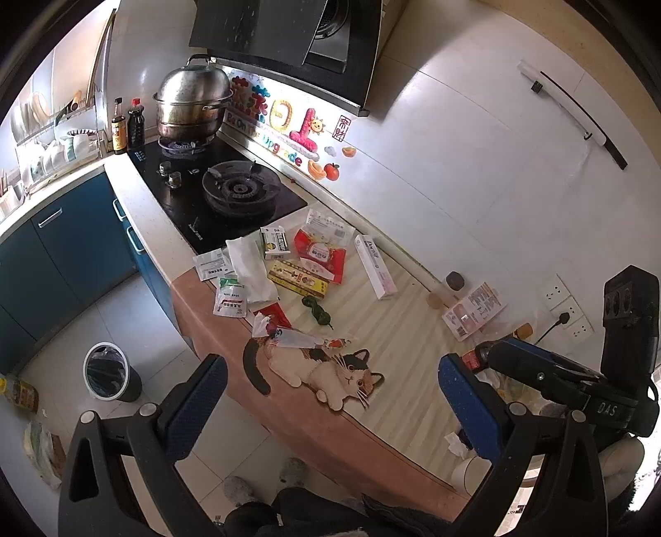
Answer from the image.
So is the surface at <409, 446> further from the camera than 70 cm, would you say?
No
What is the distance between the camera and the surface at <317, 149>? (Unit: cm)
I'd say 78.3 cm.
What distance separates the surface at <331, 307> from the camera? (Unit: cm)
Its depth is about 64.9 cm.
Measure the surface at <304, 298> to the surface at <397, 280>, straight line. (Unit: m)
About 0.324 m apart.
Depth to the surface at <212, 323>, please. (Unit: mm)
It's 538 mm away.
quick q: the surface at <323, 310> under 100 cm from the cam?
Yes
